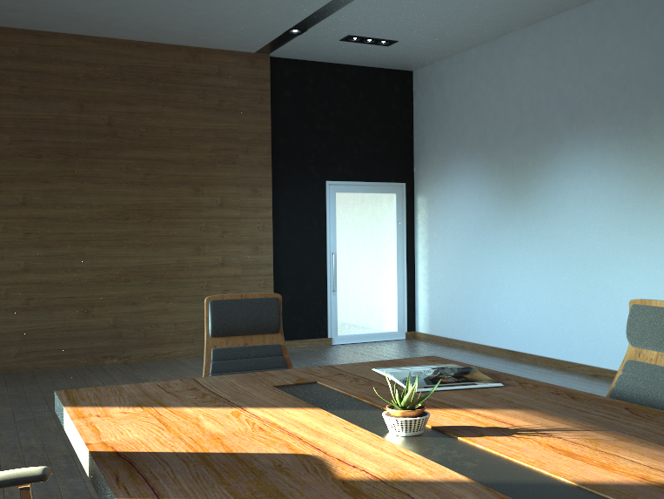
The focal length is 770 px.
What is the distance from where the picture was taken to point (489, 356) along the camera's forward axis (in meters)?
8.95

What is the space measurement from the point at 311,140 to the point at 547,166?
10.6 feet

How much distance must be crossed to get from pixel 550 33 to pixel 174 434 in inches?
275

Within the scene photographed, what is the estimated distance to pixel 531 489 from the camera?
179cm

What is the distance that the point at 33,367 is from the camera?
28.1ft

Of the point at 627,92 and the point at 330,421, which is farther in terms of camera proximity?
the point at 627,92

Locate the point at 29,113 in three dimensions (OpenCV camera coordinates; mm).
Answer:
(-3292, -1476, 8560)

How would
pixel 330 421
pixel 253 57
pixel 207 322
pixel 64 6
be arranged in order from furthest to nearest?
pixel 253 57 → pixel 64 6 → pixel 207 322 → pixel 330 421

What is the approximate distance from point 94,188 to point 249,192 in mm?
1826

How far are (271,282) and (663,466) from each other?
26.1 feet

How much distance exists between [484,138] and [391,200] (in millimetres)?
1836

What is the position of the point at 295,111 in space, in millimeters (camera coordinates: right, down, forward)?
(-466, -1776, 9957)

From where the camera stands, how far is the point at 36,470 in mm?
2422

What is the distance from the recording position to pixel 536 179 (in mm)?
8337

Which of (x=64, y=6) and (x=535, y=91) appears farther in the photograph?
(x=535, y=91)

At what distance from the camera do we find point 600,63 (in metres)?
7.45

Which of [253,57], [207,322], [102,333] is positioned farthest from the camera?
[253,57]

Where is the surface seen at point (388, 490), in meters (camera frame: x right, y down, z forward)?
(0.13, 0.57, 1.80)

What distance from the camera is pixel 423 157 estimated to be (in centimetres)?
1047

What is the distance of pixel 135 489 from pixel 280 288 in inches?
317

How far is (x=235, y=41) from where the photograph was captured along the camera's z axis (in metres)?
9.07

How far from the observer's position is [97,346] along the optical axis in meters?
8.86

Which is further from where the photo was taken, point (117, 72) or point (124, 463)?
point (117, 72)
